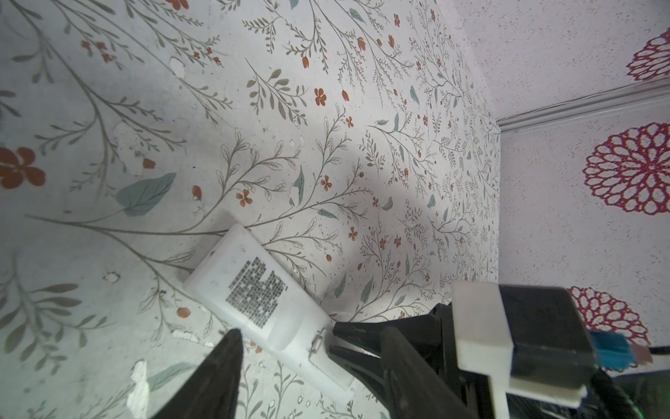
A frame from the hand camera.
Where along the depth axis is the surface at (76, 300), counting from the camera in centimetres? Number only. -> 11.7
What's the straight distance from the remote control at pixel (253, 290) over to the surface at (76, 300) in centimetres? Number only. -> 8.9
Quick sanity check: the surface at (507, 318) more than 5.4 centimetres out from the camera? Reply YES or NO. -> YES
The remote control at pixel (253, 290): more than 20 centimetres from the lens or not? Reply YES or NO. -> NO
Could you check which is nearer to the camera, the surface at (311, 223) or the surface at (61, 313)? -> surface at (61, 313)
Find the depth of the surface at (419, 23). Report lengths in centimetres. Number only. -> 38.5
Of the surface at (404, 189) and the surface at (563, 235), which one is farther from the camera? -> surface at (563, 235)
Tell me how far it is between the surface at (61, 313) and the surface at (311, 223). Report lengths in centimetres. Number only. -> 16.2
